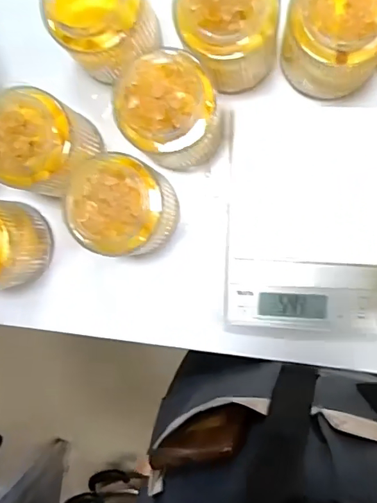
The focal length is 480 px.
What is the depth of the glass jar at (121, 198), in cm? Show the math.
Endpoints: (62, 204), (179, 205)
Physical span ≈ 10.5 cm
Apparent span = sqrt((179 - 62)^2 + (205 - 204)^2) = 117 px
Distance from the camera = focal length * physical span / apparent span = 480 * 10.5 / 117 = 43.1 cm
